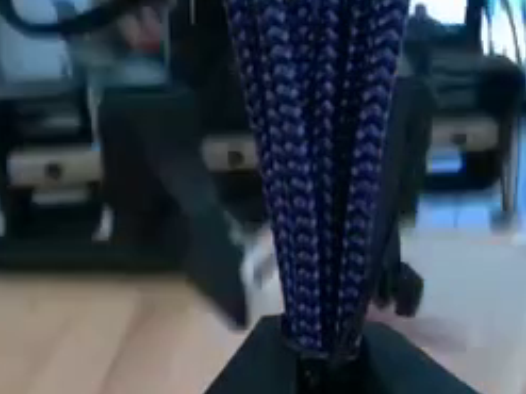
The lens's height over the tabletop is 0.265 metres.
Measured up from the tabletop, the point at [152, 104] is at 0.227 metres.
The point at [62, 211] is 0.188 metres above the tabletop.
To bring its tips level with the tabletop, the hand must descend 0.210 metres.
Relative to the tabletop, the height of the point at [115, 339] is 0.000 metres.
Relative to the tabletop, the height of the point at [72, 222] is 0.184 metres.
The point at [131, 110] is 0.226 metres above the tabletop.
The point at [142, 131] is 0.220 metres above the tabletop.
